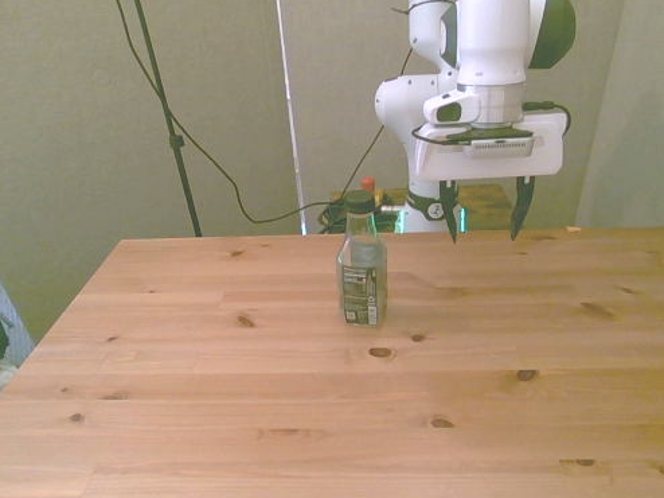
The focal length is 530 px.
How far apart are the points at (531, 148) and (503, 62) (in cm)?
12.2
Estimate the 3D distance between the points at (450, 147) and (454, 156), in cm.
1.3
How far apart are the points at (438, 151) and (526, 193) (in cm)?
13.8
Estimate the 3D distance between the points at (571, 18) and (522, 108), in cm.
14.9
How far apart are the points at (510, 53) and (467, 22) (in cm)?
6.3
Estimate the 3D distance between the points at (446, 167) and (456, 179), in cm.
2.5
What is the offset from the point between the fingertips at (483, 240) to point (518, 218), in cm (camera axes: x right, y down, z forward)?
4.3, -2.9, -2.7
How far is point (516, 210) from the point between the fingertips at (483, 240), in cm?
6.4
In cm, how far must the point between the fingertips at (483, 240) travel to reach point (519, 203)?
7.3
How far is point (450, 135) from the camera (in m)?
0.685
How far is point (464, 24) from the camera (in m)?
0.631
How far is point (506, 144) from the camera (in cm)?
69.5
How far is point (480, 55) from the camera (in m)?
0.631
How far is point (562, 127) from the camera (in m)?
0.682
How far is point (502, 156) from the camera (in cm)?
69.9
